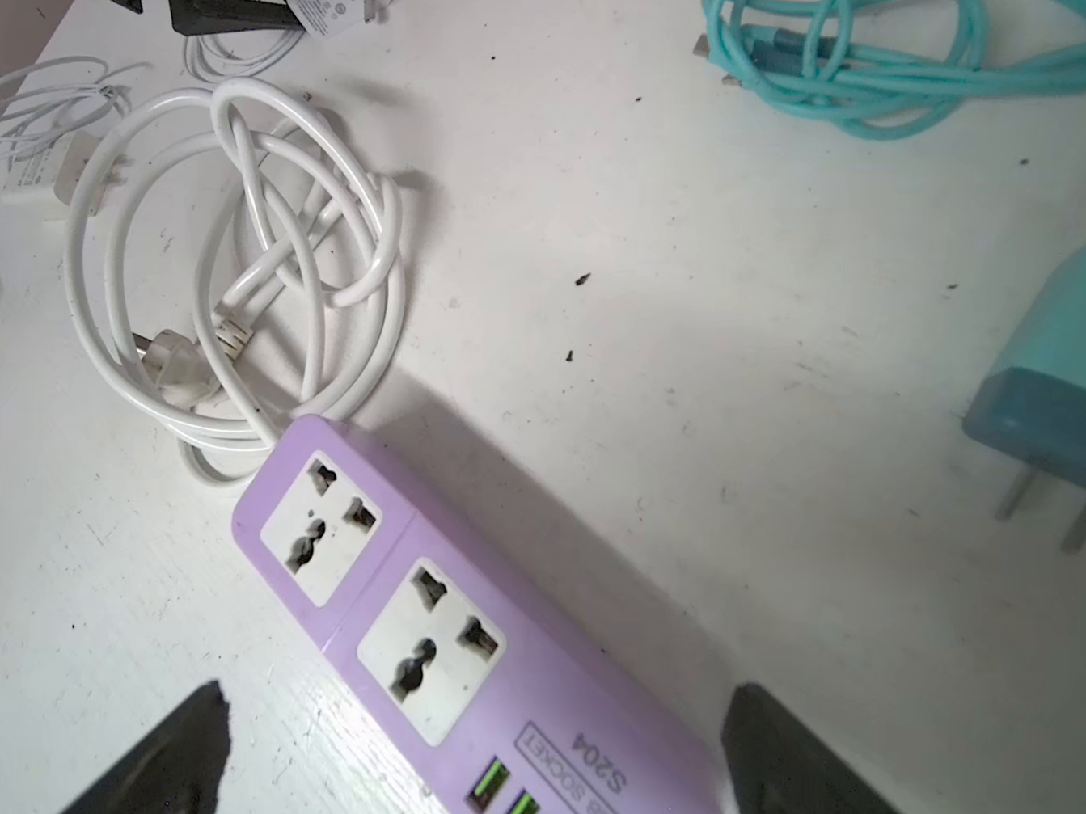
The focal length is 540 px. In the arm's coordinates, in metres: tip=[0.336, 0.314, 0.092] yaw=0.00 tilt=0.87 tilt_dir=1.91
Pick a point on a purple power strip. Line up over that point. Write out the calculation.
Purple power strip: pixel (572, 777)
Spot straight below the gripper: (552, 682)
Gap right in the image ≈ 0.004 m
Gap up in the image ≈ -0.020 m
Image right, in the arm's axes = (cos(yaw), sin(yaw)) = (cos(0.00), sin(0.00)) = (1.000, 0.000)
Image up, in the arm's axes = (-sin(yaw), cos(yaw)) = (0.000, 1.000)
Move = gap right · image right + gap up · image up = 0.004 · (1.000, 0.000) + (-0.020) · (0.000, 1.000) = (0.004, -0.020) m
Goal = tip + move = (0.336, 0.314) + (0.004, -0.020) = (0.340, 0.294) m
Distance to move = √(0.004² + (-0.020)²) = 0.02040 m
Lined up before moving (within 0.02 m)? 0.02040 ≥ 0.02, so no
